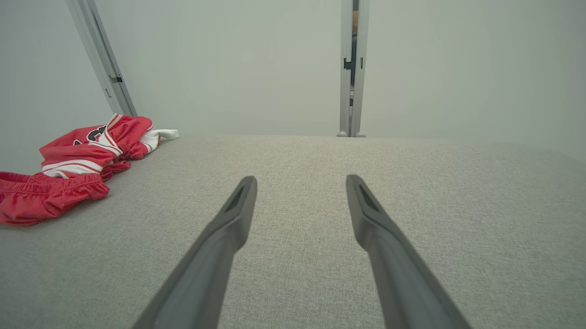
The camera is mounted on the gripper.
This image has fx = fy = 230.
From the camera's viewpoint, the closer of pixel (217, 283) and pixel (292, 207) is pixel (217, 283).
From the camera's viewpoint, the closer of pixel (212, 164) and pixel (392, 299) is pixel (392, 299).
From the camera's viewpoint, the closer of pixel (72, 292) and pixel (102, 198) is pixel (72, 292).
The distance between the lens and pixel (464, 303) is 0.191 meters.
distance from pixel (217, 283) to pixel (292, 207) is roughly 0.239 meters
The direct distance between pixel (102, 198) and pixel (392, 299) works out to 0.458 meters.
